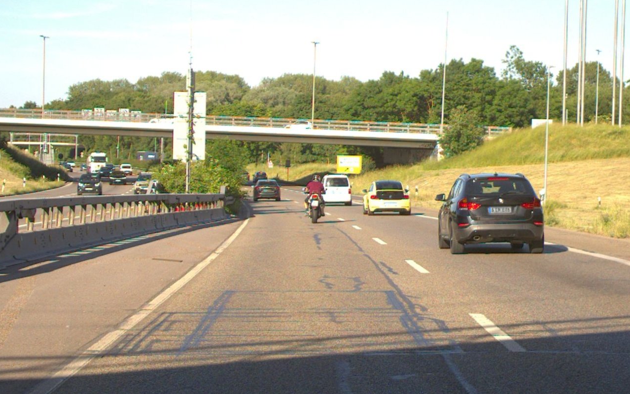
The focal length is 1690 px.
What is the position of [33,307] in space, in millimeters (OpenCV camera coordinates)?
(-2947, 1150, 17807)

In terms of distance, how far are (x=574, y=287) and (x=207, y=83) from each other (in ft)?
157

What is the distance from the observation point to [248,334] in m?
15.9

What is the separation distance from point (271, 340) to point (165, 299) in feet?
16.7

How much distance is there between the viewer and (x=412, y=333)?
16033 mm

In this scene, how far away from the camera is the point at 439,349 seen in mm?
14398

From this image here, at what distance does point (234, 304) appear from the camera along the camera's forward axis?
19.6m

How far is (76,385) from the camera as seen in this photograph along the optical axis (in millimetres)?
12021

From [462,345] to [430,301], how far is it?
519 cm

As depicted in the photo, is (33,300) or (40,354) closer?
(40,354)

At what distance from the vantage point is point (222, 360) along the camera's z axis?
1365 centimetres

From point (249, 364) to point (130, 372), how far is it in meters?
1.00

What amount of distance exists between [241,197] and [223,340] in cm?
4893

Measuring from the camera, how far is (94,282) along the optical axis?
866 inches

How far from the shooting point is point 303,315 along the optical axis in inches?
709

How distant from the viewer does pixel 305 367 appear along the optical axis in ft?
43.4

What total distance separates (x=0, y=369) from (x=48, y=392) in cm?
114

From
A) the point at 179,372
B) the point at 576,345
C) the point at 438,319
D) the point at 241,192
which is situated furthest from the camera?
the point at 241,192

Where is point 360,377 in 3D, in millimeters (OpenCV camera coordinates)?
(337, 1342, 12643)

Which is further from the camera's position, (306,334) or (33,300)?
(33,300)

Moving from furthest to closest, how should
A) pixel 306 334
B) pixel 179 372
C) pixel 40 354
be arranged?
1. pixel 306 334
2. pixel 40 354
3. pixel 179 372

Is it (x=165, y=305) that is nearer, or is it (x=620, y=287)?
(x=165, y=305)

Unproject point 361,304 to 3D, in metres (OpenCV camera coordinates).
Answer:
(0.55, 1.25, 19.75)
